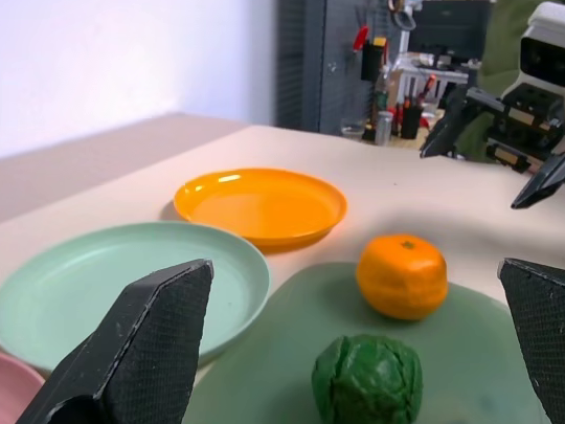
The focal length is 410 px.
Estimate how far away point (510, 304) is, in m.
0.097
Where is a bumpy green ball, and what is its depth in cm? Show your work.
Pixel: (366, 376)
Edge pixels: (313, 386), (422, 386)
Size in the image = 422 - 313 = 109 px
Actual size ≈ 5.9 cm
Depth = focal length * actual size / size in the image = 410 * 5.9 / 109 = 22.2 cm
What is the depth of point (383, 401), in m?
0.207
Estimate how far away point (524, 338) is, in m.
0.091
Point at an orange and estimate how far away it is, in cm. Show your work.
Pixel: (401, 269)
Edge pixels: (357, 277), (446, 277)
Size in the image = 446 - 357 = 89 px
Actual size ≈ 6.7 cm
Depth = focal length * actual size / size in the image = 410 * 6.7 / 89 = 30.9 cm
